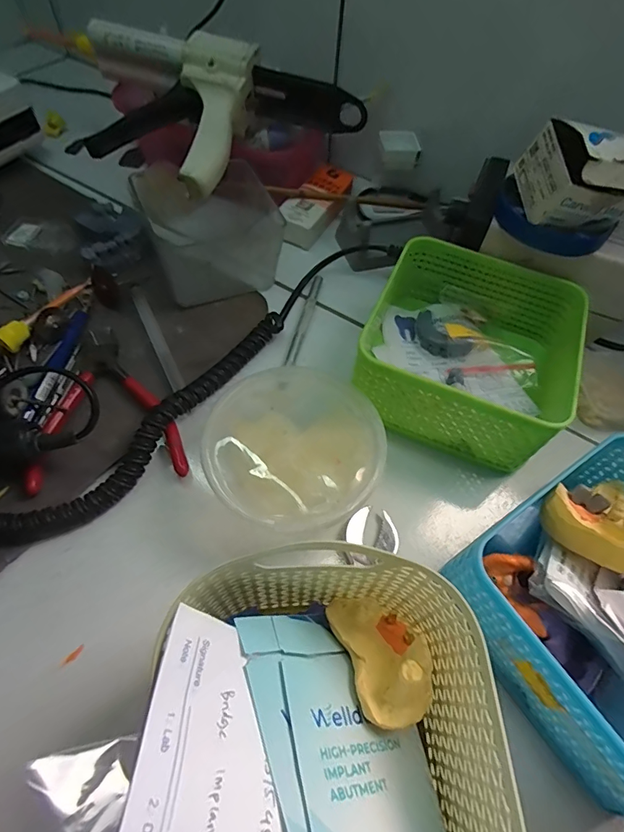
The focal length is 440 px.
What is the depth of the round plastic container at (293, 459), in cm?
26.9
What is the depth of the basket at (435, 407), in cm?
30.7
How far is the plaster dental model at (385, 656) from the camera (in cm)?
18.8
